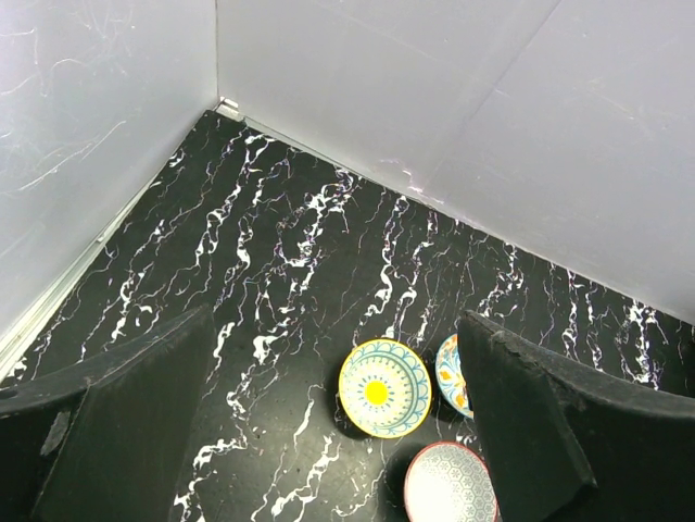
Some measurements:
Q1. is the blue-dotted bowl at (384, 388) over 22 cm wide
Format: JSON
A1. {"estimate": false}

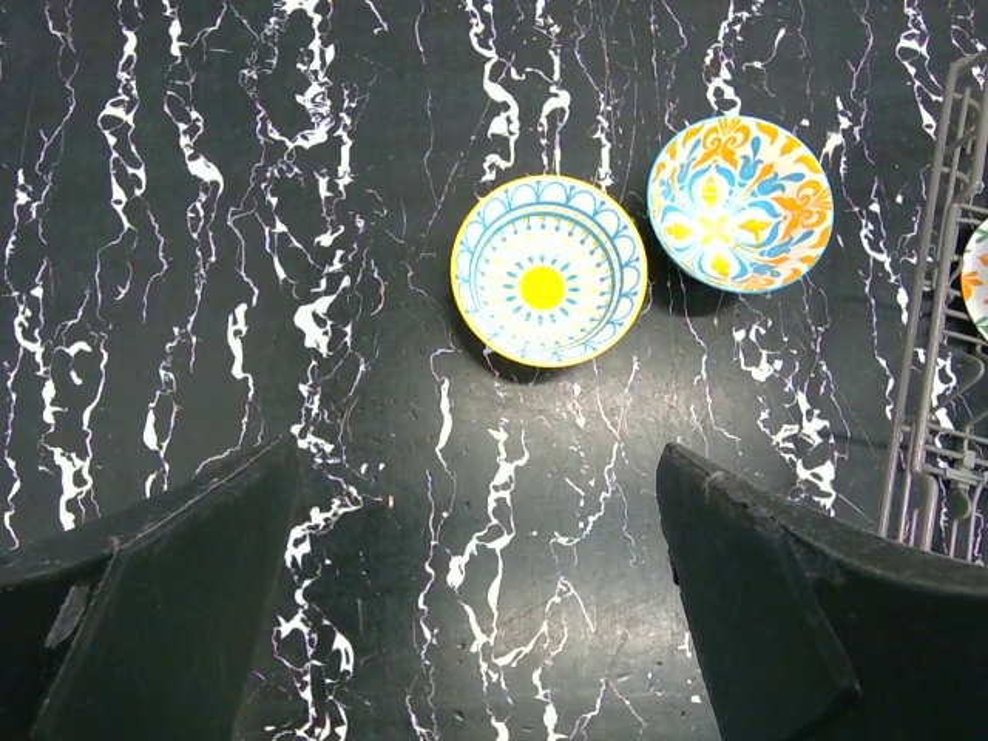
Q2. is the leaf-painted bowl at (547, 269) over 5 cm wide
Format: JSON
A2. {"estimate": true}

